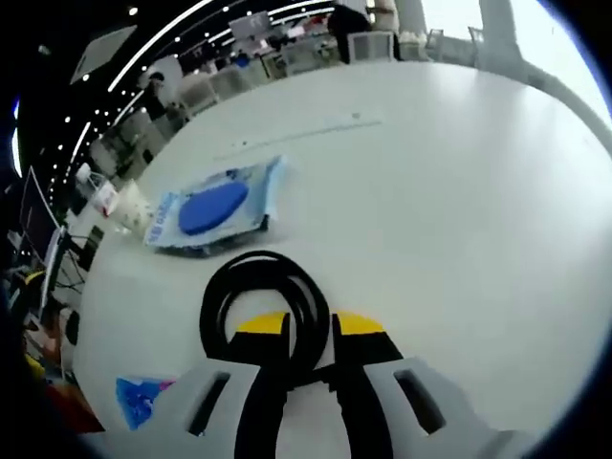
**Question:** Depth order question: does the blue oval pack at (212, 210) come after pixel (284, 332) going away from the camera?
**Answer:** Yes

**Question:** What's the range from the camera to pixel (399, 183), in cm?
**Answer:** Depth: 17.8 cm.

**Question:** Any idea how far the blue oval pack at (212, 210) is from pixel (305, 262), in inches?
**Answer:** Straight line: 5.0 in.

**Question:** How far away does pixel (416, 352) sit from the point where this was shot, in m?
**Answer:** The depth is 0.094 m.

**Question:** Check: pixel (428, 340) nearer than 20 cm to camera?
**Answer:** Yes

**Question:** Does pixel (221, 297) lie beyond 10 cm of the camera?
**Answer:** Yes

